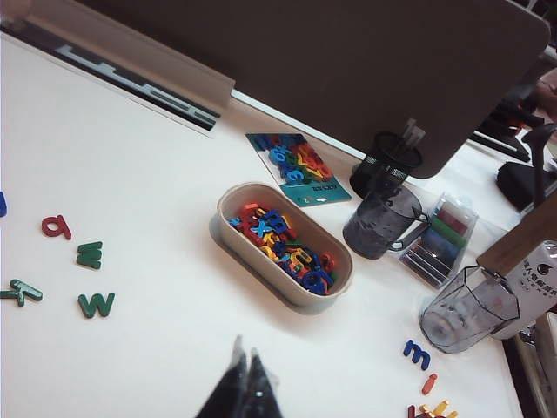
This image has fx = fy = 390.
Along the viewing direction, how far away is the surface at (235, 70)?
719 millimetres
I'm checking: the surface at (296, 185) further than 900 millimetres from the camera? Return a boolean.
False
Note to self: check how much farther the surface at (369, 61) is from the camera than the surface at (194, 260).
194 millimetres
